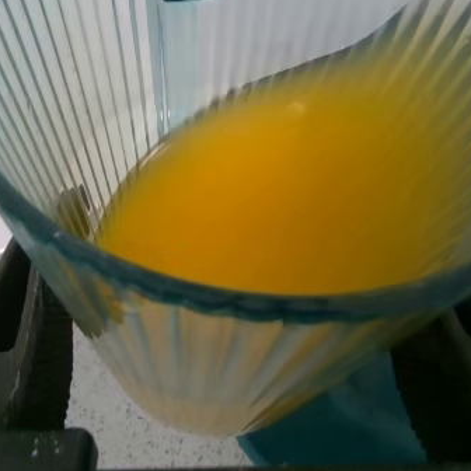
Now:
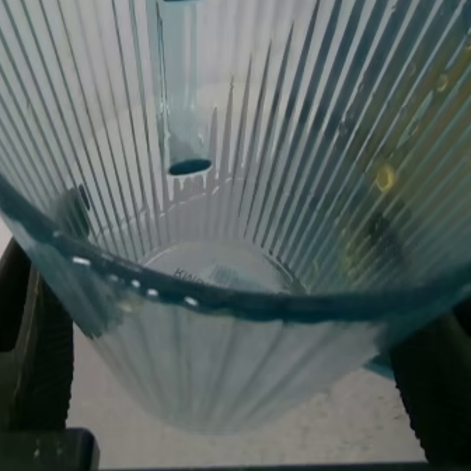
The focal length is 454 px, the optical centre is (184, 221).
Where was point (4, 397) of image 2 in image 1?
on the gripper
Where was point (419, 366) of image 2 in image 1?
on the gripper
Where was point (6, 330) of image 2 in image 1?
on the gripper
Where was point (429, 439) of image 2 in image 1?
on the gripper
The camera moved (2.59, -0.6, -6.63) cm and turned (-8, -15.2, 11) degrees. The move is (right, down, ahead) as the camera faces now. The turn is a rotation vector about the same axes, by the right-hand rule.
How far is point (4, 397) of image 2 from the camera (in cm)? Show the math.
Same point in image 1: it moves with the camera, so can't triangulate
Estimated depth ≈ 6.9 cm
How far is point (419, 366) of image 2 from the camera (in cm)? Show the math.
Same point in image 1: it moves with the camera, so can't triangulate
Estimated depth ≈ 8.9 cm
